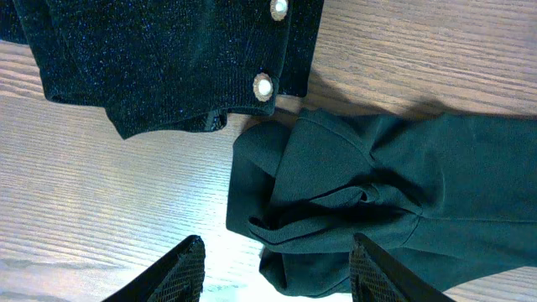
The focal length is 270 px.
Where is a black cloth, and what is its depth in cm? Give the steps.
Pixel: (159, 59)
Edges: (40, 69), (309, 69)
Span in pixels = 309 - 40 = 269 px
True span ≈ 25.5 cm
Distance = focal length × true span / span in pixels = 270 × 25.5 / 269 = 25.6 cm
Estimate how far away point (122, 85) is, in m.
0.254
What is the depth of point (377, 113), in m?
0.294
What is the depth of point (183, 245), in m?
0.082
